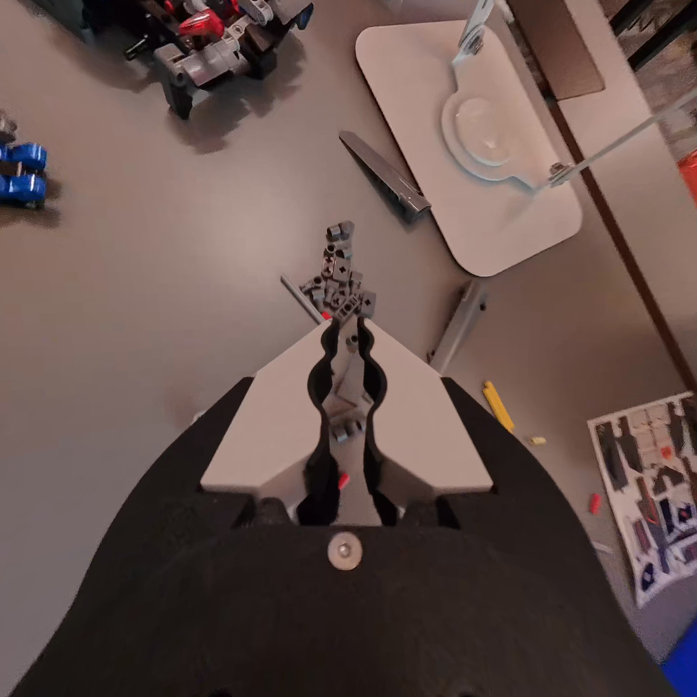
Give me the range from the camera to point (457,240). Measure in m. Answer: 0.238m
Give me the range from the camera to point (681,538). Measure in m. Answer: 0.265m
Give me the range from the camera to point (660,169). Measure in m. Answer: 0.348m
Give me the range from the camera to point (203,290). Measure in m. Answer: 0.178m
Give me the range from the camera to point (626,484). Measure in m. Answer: 0.256m
